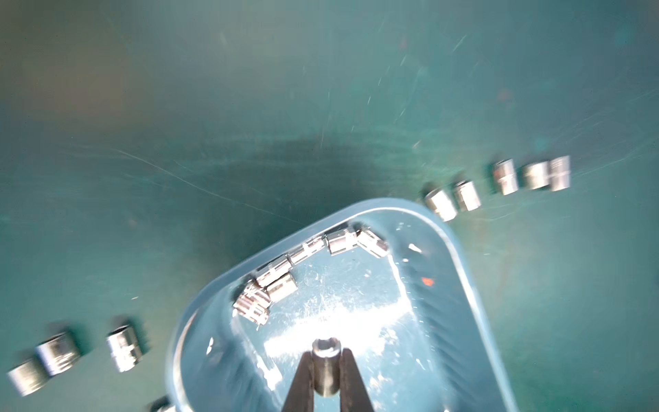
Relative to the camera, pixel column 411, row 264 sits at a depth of 18 cm.
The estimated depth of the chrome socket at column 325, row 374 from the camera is 8 cm.
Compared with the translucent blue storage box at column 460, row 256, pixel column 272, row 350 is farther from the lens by 5 cm.
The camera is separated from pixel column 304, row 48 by 16 cm.
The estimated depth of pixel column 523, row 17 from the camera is 19 cm.
